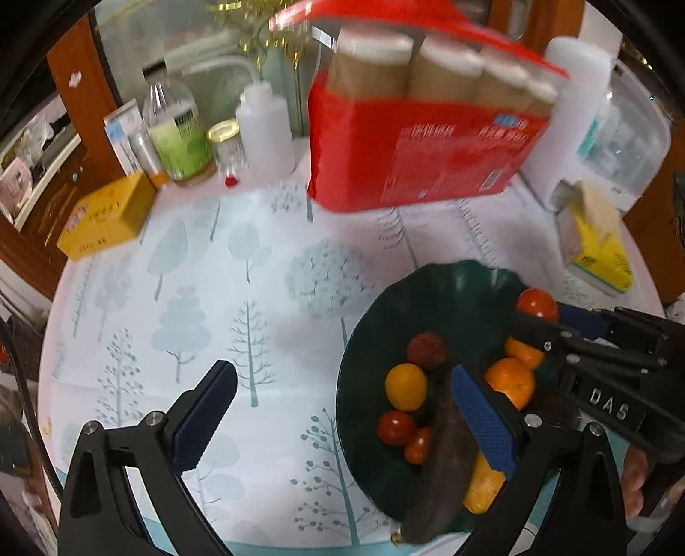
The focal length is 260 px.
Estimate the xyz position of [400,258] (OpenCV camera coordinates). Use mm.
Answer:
(60, -31, 259)

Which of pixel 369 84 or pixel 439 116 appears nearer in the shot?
pixel 369 84

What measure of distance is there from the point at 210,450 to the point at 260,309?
138 millimetres

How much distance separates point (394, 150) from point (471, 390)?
0.194m

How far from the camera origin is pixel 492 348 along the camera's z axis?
0.678ft

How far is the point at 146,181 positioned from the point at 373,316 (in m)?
0.373

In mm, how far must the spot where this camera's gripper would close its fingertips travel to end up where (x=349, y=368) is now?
59

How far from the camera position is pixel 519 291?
217 millimetres

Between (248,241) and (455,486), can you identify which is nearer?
(455,486)

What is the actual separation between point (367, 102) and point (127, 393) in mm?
337

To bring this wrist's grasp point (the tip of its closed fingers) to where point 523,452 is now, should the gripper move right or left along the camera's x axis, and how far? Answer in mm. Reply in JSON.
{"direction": "right", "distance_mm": 52}

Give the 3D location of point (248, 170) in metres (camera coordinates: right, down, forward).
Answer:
(-0.128, -0.165, 0.321)

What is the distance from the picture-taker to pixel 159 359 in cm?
20.6

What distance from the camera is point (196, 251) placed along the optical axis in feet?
0.866

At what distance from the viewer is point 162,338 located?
216mm

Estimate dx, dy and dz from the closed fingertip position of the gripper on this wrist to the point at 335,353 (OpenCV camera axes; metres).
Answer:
(-0.004, 0.018, 0.085)

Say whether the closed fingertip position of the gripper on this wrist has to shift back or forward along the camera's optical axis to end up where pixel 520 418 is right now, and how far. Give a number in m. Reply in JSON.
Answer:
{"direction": "back", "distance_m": 0.067}

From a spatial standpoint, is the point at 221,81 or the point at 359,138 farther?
the point at 221,81

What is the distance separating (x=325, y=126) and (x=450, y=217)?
0.185 metres

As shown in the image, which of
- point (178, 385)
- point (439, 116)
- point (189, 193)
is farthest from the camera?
point (189, 193)

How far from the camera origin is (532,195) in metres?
0.322

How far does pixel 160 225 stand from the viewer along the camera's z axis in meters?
0.286

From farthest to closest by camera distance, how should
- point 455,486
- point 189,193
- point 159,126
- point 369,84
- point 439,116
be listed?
1. point 189,193
2. point 159,126
3. point 439,116
4. point 369,84
5. point 455,486

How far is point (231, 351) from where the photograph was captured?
0.214 meters

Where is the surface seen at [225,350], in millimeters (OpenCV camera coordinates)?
(-103, 54, 214)

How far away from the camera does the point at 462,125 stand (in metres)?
0.181

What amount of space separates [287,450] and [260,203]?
0.265m
